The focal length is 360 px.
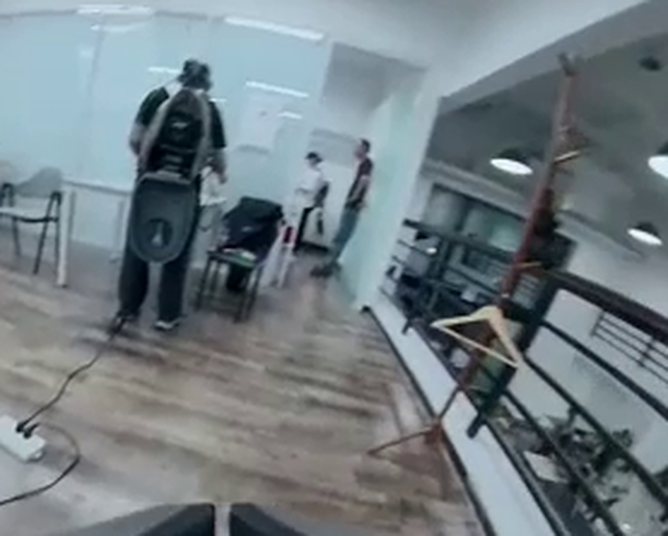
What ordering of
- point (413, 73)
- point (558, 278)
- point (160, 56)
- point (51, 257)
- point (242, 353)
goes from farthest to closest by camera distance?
point (413, 73) > point (160, 56) > point (51, 257) > point (242, 353) > point (558, 278)

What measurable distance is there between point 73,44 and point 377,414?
4.035m

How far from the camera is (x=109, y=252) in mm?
3011

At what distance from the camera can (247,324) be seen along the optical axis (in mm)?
2437

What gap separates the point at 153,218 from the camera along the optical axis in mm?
1740

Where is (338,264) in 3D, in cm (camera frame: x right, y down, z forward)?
(6.6, -4.7, 480.2)

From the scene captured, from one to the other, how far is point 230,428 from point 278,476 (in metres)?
0.297

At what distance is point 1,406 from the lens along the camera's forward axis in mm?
895

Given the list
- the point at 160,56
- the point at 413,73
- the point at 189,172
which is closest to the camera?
the point at 189,172

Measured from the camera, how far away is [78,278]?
2.227 m

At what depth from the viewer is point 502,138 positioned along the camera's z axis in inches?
218.23

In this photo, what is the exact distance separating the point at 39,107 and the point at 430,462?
4278 millimetres

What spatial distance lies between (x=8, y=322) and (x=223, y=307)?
58.66 inches

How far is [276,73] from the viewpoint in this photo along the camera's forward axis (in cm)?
310.5

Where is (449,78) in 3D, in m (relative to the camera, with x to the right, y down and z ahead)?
(1.092, -1.690, 3.268)

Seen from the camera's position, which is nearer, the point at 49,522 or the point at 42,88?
the point at 49,522

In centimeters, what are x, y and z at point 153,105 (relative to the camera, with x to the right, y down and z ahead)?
(-86.1, -86.2, 164.2)

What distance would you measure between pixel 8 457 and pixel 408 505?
4.793ft

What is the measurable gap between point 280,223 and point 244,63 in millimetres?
1551

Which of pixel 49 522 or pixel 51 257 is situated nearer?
pixel 49 522

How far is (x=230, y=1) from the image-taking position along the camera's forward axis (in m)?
2.849

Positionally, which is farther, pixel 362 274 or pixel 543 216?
pixel 362 274

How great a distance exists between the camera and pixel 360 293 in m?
3.705
